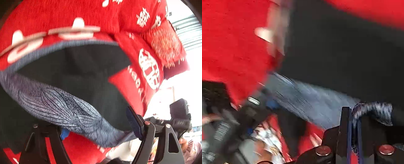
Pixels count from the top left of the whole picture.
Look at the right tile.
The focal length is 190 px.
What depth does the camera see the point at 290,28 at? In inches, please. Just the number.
14.4
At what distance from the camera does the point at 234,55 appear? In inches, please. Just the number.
22.6
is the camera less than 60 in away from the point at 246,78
Yes
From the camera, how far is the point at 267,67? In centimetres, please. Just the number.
63.5
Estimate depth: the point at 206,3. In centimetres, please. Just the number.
42.9
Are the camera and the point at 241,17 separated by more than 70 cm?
No
